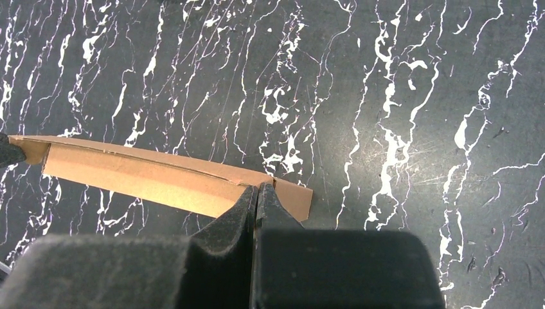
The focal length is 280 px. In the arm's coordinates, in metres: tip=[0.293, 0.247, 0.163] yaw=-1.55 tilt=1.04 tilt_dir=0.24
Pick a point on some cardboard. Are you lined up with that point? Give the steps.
Cardboard: pixel (197, 186)
Going straight down, the gripper lands at: (312, 191)
Error right in the image ≈ -0.048 m
Error up in the image ≈ 0.003 m
Image right, in the arm's axes = (cos(yaw), sin(yaw)) = (cos(-1.55), sin(-1.55)) = (0.021, -1.000)
Image up, in the arm's axes = (-sin(yaw), cos(yaw)) = (1.000, 0.021)
Move = error right * image right + error up * image up = -0.048 * (0.021, -1.000) + 0.003 * (1.000, 0.021) = (0.002, 0.048) m
Target = tip + move = (0.293, 0.247) + (0.002, 0.048) = (0.295, 0.295) m
Length of the move = sqrt(0.002^2 + 0.048^2) = 0.048 m
Lined up (within 0.02 m)? 0.048 >= 0.02, so no
